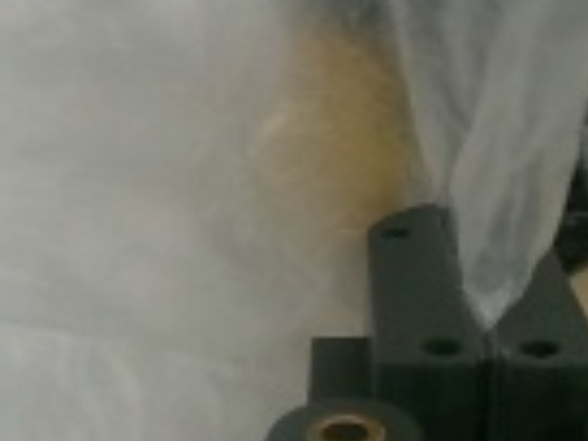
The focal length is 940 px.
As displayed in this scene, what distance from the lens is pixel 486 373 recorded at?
85mm

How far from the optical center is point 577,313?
9.1 centimetres

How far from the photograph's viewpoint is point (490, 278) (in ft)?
0.328

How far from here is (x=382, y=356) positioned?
8.5 centimetres

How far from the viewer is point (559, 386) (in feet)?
0.265

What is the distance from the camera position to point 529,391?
0.081 m

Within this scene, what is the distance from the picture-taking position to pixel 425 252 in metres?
0.110

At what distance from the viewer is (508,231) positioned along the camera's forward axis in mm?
105

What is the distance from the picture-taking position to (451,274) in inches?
4.03
